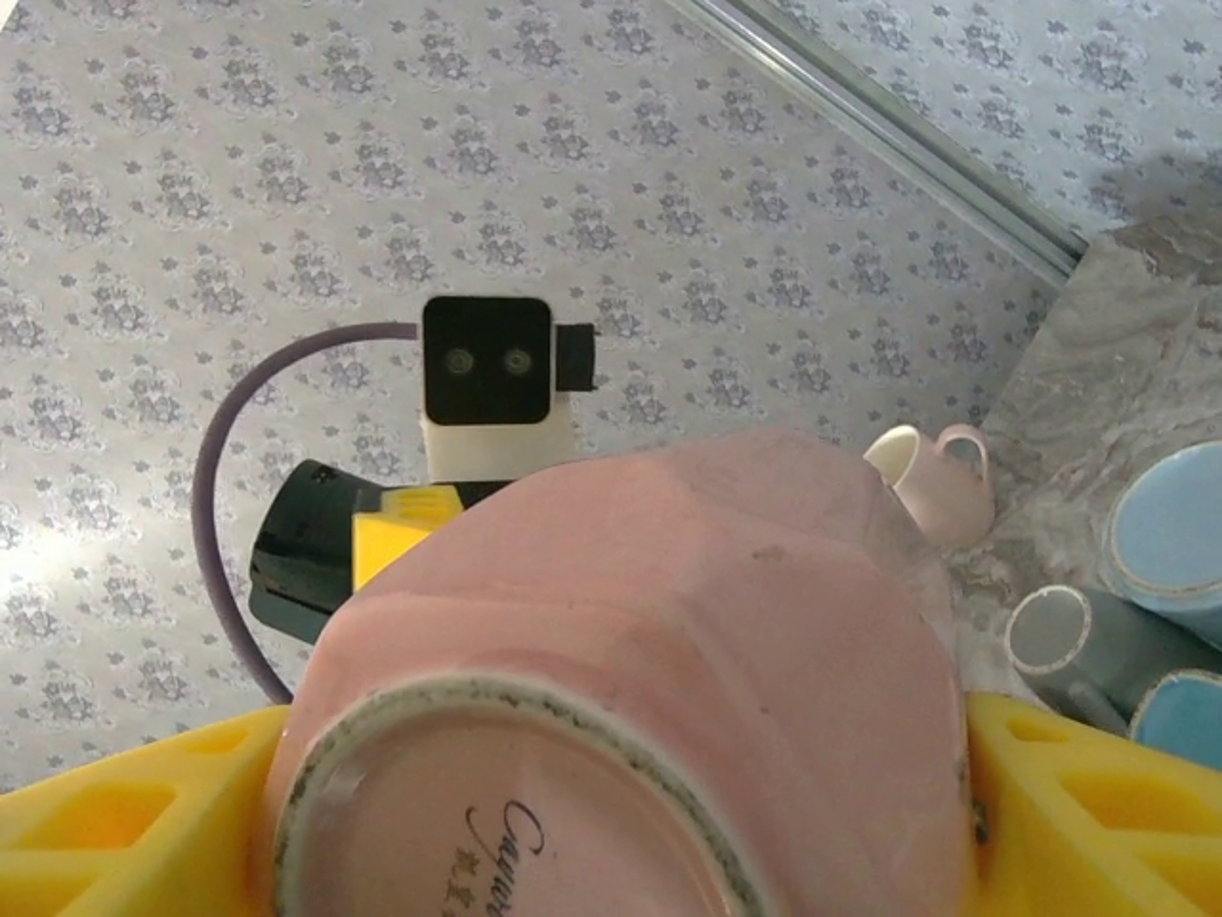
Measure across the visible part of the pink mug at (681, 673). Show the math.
Actual size ≈ 6.8 cm
Edge pixels: (306, 673), (953, 673)
Size in pixels = 953 - 306 = 647 px
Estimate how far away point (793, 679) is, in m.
0.07
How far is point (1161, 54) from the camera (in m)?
0.50
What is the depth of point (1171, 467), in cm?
39.6
